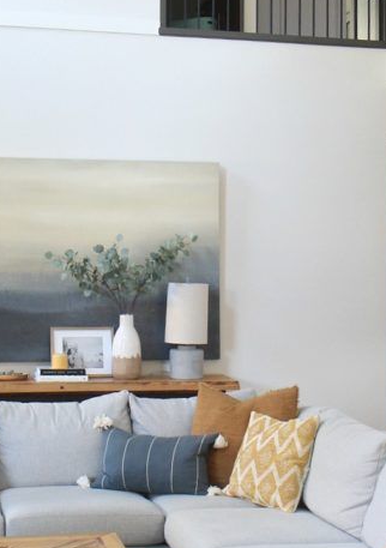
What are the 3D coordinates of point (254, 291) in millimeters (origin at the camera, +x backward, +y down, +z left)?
(-7408, 110, -386)

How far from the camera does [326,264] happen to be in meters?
7.54

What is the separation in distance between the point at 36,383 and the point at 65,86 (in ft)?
5.87

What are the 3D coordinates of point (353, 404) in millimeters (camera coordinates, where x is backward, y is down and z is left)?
(-7594, 828, -1020)

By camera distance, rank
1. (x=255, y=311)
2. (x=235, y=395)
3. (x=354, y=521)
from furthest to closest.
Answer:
(x=255, y=311)
(x=235, y=395)
(x=354, y=521)

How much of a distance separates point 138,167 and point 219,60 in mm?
878

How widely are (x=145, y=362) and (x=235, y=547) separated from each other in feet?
8.85

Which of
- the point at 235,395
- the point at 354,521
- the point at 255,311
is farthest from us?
the point at 255,311

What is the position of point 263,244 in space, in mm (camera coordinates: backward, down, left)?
(-7429, -190, -442)

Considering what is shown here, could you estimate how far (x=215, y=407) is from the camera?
5.89 meters

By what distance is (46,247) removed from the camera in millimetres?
6996

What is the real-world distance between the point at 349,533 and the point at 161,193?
116 inches

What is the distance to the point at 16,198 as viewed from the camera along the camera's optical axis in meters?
6.96

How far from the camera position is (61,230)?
702cm

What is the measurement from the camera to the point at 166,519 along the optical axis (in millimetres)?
5322

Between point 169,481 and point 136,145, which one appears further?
point 136,145

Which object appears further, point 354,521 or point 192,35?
point 192,35

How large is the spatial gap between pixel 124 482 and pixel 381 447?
141cm

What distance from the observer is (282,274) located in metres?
7.47

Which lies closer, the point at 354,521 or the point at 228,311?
the point at 354,521

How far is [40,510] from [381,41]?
398cm

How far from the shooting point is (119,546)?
15.3ft

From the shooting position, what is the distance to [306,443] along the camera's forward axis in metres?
5.30
